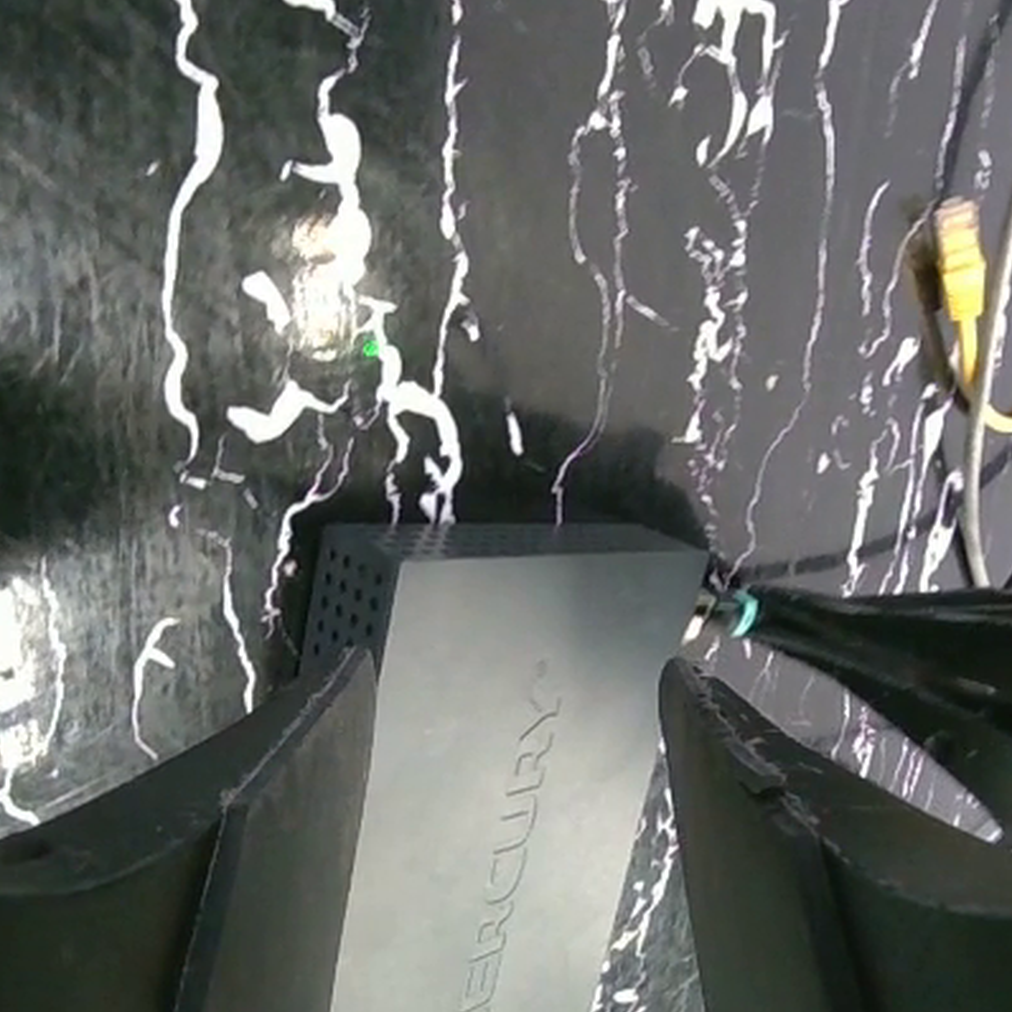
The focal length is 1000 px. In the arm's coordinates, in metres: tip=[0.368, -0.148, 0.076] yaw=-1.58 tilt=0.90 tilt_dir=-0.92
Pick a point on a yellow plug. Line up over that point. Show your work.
Yellow plug: pixel (959, 240)
Going straight down, the gripper lands at: (285, 564)
Error right in the image ≈ 0.251 m
Error up in the image ≈ 0.054 m
Image right, in the arm's axes = (cos(yaw), sin(yaw)) = (cos(-1.58), sin(-1.58)) = (-0.009, -1.000)
Image up, in the arm's axes = (-sin(yaw), cos(yaw)) = (1.000, -0.009)
Move = error right × image right + error up × image up = 0.251 × (-0.009, -1.000) + 0.054 × (1.000, -0.009) = (0.052, -0.251) m
Goal = tip + move = (0.368, -0.148) + (0.052, -0.251) = (0.420, -0.399) m
Distance to move = √(0.052² + (-0.251)²) = 0.256 m
Lined up already (within 0.02 m)? 0.256 ≥ 0.02, so no
